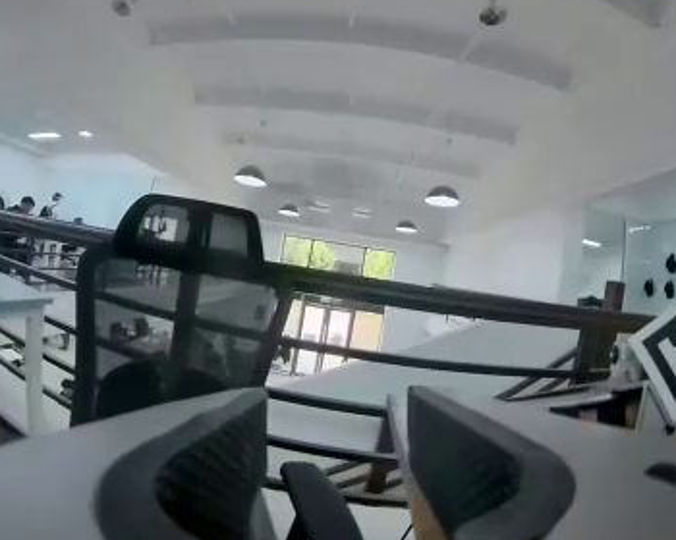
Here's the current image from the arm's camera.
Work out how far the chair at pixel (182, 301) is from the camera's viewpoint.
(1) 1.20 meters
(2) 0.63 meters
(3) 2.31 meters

(2) 0.63 meters

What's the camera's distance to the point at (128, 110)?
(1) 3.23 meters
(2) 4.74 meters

(1) 3.23 meters

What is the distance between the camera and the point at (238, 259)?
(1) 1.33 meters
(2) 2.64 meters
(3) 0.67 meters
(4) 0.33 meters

(3) 0.67 meters

